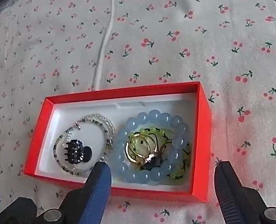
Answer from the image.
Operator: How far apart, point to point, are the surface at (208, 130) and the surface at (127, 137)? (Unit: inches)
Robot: 2.9
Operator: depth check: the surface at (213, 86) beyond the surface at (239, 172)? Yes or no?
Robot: yes
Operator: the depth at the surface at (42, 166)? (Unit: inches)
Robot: 9.9
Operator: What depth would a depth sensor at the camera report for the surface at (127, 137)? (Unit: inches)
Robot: 8.7
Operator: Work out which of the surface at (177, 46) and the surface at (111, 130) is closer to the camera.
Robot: surface at (111, 130)
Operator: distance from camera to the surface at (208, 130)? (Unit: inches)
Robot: 8.5
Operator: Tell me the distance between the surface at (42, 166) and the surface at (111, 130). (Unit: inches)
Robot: 3.6
